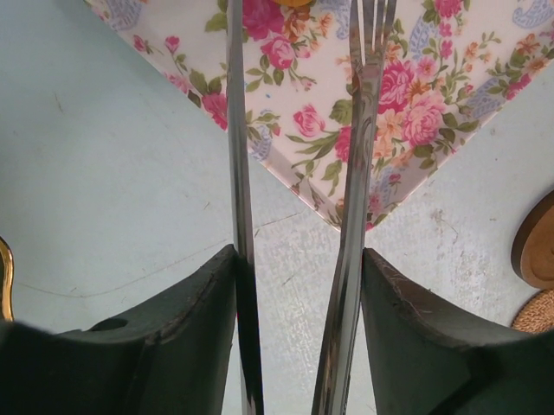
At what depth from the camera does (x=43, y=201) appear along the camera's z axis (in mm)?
207

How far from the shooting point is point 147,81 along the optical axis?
7.54 inches

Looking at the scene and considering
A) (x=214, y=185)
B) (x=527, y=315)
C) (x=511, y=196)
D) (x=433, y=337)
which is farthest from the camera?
(x=527, y=315)

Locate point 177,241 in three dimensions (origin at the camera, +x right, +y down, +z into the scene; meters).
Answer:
(-0.061, 0.021, 0.235)

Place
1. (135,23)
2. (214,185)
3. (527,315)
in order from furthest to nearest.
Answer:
(527,315) → (214,185) → (135,23)

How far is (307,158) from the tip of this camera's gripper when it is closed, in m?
0.09

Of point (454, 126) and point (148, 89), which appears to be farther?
point (454, 126)

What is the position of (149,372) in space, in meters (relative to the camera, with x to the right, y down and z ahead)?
(-0.021, 0.027, 0.062)

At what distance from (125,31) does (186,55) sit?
0.03m

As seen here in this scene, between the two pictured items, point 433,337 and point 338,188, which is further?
point 338,188

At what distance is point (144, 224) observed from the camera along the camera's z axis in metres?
0.23

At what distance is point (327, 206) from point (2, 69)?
7.02 inches

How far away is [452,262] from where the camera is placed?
11.80 inches

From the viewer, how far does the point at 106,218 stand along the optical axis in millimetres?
219

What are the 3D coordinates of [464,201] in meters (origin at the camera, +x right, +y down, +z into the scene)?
(0.144, -0.004, 0.274)

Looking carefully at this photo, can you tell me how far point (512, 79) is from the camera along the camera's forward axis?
0.736ft

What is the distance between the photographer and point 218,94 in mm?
198

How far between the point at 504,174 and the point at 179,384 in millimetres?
281

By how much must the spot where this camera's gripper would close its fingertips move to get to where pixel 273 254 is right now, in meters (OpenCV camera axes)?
(-0.012, 0.014, 0.107)

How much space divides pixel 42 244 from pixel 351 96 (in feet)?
0.64

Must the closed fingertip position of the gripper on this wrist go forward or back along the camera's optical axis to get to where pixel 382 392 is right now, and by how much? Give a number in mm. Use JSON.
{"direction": "back", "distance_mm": 45}

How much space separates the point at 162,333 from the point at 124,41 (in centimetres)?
14.3

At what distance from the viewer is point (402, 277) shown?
106mm

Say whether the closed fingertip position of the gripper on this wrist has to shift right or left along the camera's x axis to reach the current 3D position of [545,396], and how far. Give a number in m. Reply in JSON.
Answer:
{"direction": "right", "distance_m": 0.020}

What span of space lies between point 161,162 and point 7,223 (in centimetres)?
8.6

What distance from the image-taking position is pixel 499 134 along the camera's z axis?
0.25 meters

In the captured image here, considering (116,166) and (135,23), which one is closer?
(135,23)
